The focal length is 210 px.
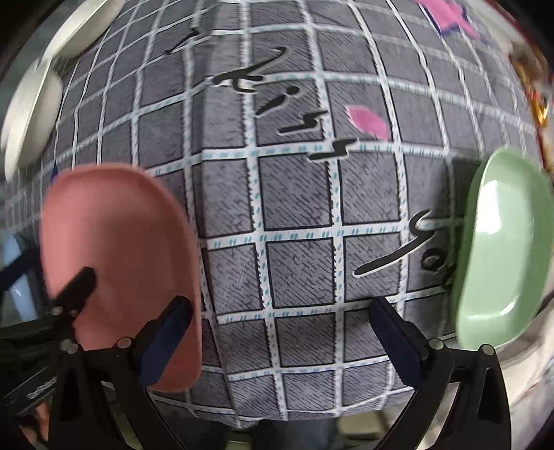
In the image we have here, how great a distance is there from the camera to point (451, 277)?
94 millimetres

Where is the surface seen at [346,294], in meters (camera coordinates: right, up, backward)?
(0.035, -0.031, -0.101)

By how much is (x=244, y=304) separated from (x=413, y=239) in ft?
0.307

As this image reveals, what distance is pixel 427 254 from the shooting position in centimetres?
9.4

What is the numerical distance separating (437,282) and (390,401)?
9.8cm

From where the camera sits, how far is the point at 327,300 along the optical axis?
102mm

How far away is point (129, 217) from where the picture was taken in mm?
110

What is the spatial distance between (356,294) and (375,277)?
13mm

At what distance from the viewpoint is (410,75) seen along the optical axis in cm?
7.8

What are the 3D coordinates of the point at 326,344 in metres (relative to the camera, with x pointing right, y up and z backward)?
(0.027, -0.061, -0.105)

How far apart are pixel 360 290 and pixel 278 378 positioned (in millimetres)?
74

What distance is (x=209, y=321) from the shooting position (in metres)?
0.105

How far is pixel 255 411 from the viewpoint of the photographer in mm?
111

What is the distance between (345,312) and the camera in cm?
10.2
